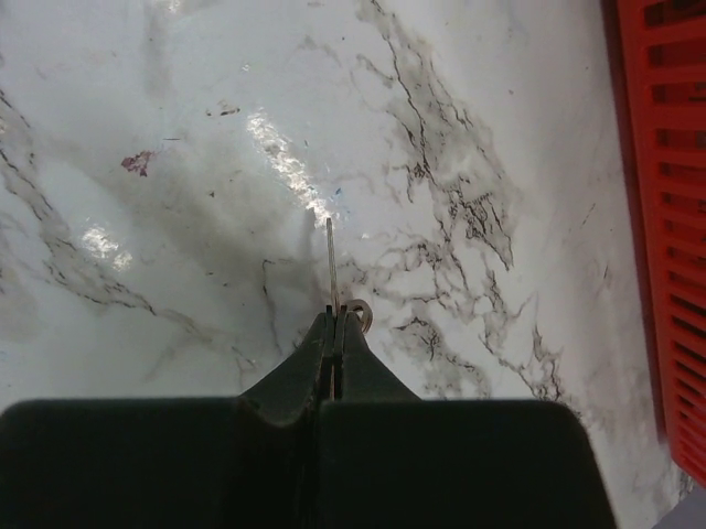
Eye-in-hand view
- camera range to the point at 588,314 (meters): 0.227
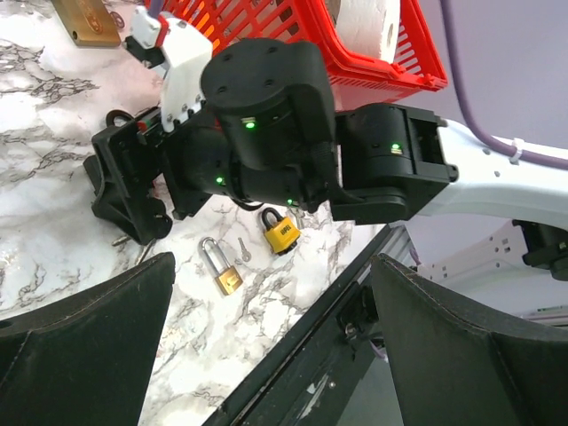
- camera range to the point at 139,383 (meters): 0.115
